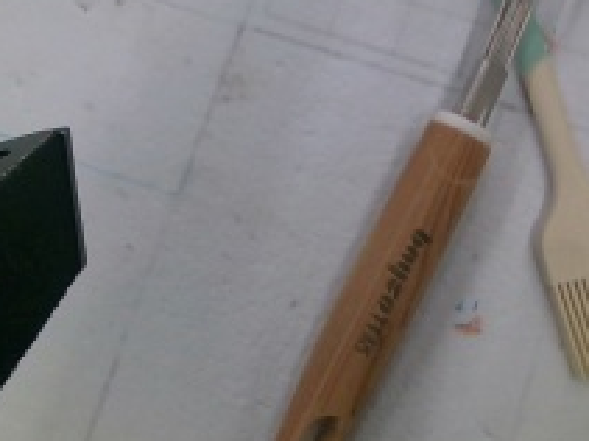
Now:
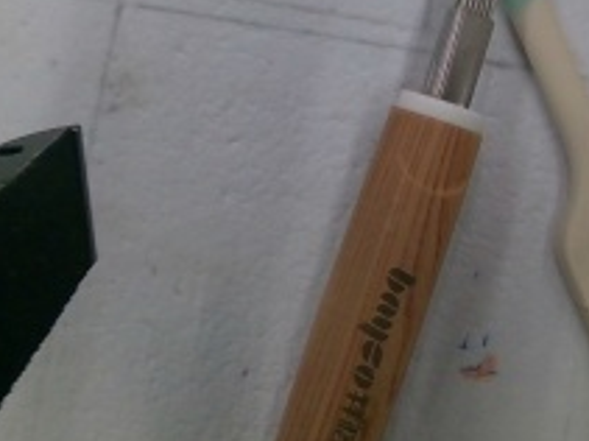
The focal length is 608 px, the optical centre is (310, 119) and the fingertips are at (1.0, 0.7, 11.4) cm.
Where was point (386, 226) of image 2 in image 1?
[416, 198]
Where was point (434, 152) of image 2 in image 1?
[455, 152]
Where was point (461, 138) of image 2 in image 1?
[476, 146]
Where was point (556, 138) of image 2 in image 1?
[545, 165]
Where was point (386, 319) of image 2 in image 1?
[407, 265]
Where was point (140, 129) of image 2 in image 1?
[244, 116]
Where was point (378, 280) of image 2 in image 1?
[405, 235]
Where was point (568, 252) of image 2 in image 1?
[543, 246]
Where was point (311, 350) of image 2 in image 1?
[348, 283]
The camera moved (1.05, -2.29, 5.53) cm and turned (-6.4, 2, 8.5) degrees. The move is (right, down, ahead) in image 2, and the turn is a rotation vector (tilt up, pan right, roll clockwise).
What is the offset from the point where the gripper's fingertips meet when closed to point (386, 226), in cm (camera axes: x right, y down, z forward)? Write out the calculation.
Same point in image 1: (416, 198)
Lens distortion: small
Corrected for the turn = (416, 198) rotated by (6.4, -2, -8.5) degrees = (399, 115)
Disparity in y = 115 − 226 = -111 px
Pixels from centre = 115 − 119 = -4 px
Depth = (focal length × move down − pixels from centre × move ahead) / disparity = (608 × (-2.29) − (-4) × 5.53) / (-111) = (-1392.32 − (-22.12)) / (-111) = -1370.2 / (-111) = 12.3 cm
Right of the camera = (x − centre x) × depth / focal length = (386 − 310) × 12.3 / 608 = 1.5 cm
Down from the camera = (y − centre y) × depth / focal length = (226 − 119) × 12.3 / 608 = 2.2 cm
Offset = (right, down, depth) − fingertips = (1.5, 2.2, 12.3) − (1.0, 0.7, 11.4) = (0.5, 1.5, 0.9) cm
Between the fingers? maybe
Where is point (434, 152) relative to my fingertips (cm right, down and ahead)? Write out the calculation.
Same point in image 1: (455, 152)
Lens distortion: small
Corrected for the turn = (455, 152) rotated by (6.4, -2, -8.5) degrees = (431, 64)
Disparity in y = 64 − 152 = -88 px
Pixels from centre = 64 − 119 = -55 px
Depth = (focal length × move down − pixels from centre × move ahead) / disparity = (608 × (-2.29) − (-55) × 5.53) / (-88) = (-1392.32 − (-304.15)) / (-88) = -1088.17 / (-88) = 12.4 cm
Right of the camera = (x − centre x) × depth / focal length = (434 − 310) × 12.4 / 608 = 2.5 cm
Down from the camera = (y − centre y) × depth / focal length = (152 − 119) × 12.4 / 608 = 0.7 cm
Offset = (right, down, depth) − fingertips = (2.5, 0.7, 12.4) − (1.0, 0.7, 11.4) = (1.5, 0.0, 1.0) cm
Between the fingers? maybe
